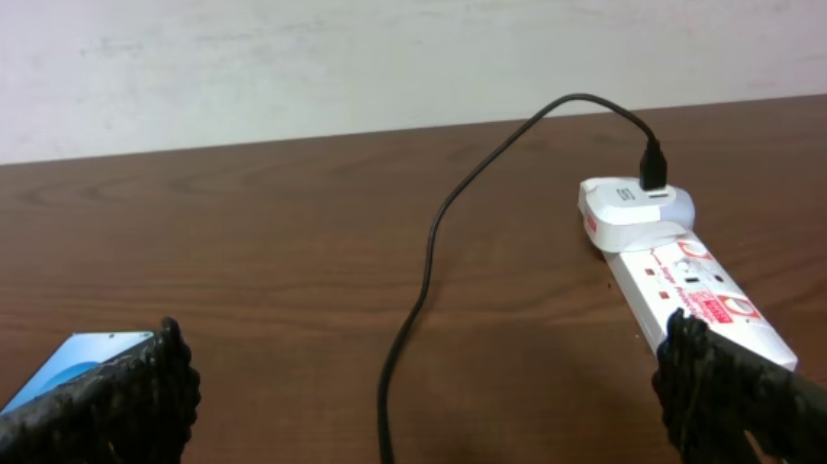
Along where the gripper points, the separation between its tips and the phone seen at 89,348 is 19.3cm.
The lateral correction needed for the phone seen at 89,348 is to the left.
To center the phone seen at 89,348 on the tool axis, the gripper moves 24.2cm to the left and 16.8cm down.
